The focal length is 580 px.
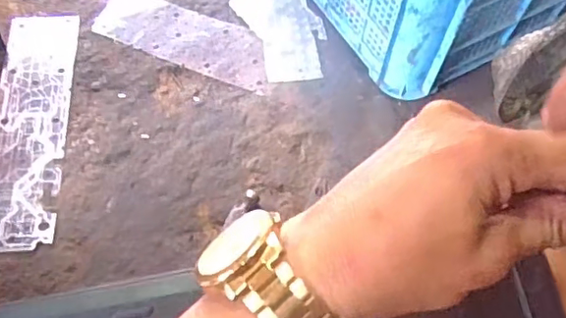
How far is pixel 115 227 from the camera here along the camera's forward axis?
2.621 ft

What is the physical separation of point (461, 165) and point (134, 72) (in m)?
0.778

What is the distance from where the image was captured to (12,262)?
75.6 centimetres

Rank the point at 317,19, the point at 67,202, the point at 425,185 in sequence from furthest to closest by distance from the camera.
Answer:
the point at 317,19 > the point at 67,202 > the point at 425,185

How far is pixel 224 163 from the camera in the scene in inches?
34.19

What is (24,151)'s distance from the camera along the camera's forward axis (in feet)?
2.723

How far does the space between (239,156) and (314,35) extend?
0.262 metres

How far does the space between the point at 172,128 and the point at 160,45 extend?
5.93 inches

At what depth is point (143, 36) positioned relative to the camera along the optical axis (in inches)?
37.36

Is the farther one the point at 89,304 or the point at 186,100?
the point at 186,100

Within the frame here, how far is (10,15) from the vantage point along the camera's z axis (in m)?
0.925

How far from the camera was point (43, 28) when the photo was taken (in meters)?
0.927

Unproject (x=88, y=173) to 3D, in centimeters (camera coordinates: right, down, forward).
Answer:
(-28.3, 2.1, 83.0)

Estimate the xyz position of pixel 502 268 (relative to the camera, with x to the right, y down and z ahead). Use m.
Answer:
(0.083, 0.042, 0.228)

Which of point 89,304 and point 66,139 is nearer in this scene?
point 89,304

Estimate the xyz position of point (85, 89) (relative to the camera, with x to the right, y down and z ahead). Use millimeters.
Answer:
(-309, -108, 889)

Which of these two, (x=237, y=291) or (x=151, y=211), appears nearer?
(x=237, y=291)

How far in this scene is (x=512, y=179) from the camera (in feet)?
0.725

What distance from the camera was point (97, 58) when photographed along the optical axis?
91.7 cm

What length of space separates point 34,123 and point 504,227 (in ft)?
2.554

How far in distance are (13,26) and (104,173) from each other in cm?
30.6

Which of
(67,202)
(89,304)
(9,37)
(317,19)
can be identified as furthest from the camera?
(317,19)

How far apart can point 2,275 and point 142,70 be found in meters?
0.375
